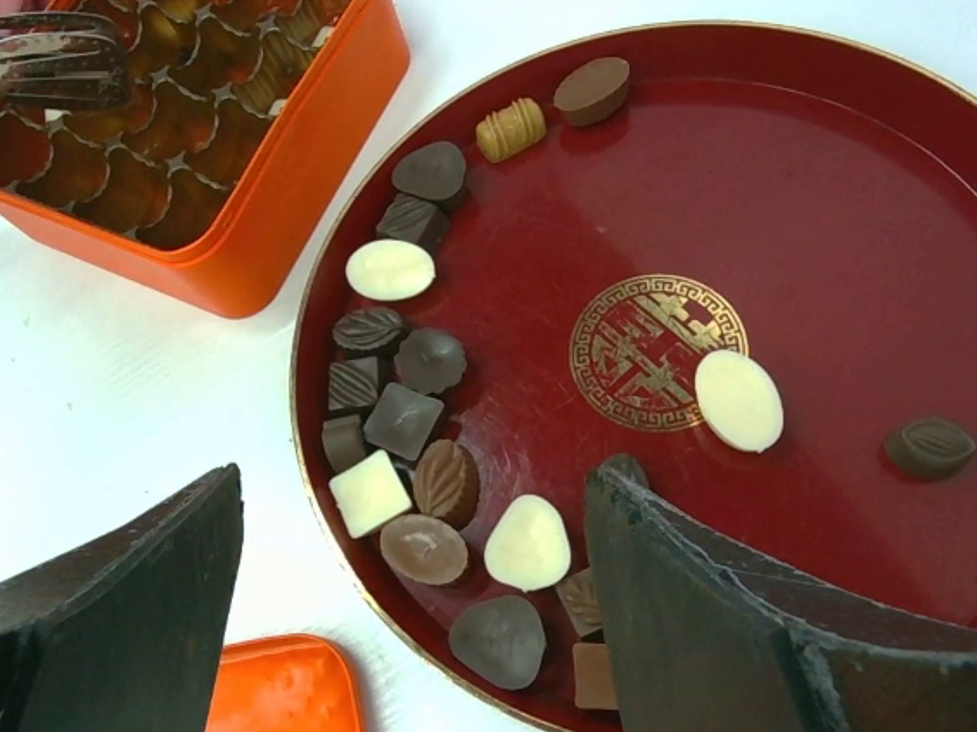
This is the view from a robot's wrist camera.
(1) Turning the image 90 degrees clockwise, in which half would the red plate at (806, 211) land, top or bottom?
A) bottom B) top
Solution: A
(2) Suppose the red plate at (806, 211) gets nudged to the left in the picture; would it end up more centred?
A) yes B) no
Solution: A
